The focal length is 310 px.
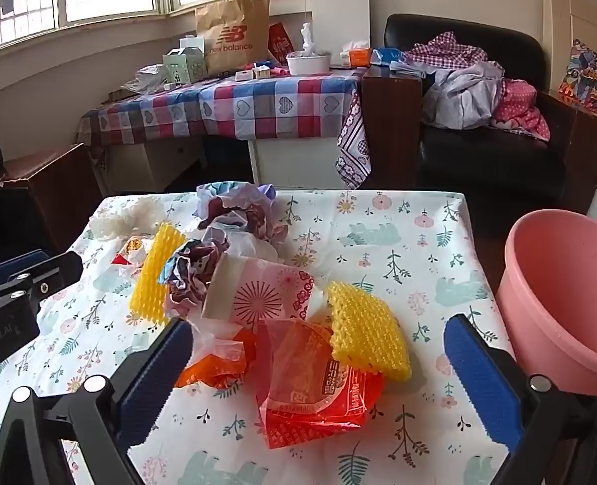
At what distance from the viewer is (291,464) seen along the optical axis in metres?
0.155

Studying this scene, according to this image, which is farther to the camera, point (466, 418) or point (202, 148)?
point (202, 148)

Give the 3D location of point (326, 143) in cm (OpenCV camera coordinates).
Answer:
(9.3, -33.6, 100.7)

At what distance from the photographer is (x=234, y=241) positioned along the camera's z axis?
0.252 m

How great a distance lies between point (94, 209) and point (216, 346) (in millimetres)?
651

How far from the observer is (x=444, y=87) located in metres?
0.978

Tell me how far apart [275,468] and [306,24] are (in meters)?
1.308

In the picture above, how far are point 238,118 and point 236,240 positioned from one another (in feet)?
2.847

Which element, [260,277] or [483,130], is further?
[483,130]

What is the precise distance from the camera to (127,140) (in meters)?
1.161

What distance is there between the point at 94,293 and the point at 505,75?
1.559 meters

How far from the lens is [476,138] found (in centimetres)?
84.0

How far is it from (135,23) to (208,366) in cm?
188.3

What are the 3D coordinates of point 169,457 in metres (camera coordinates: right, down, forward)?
(-0.089, 0.145, 0.158)

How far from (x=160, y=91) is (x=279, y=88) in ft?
1.952

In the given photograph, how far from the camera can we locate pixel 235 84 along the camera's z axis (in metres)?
0.981

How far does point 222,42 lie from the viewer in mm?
1136

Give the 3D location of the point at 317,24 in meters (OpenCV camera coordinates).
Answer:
(0.073, -1.042, 1.214)

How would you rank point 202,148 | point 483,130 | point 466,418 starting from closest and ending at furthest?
point 466,418, point 483,130, point 202,148

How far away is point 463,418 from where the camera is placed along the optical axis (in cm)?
15.9

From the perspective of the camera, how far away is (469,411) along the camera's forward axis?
16.1cm

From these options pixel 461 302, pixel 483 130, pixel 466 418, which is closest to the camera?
pixel 466 418

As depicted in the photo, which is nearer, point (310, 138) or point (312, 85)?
point (312, 85)
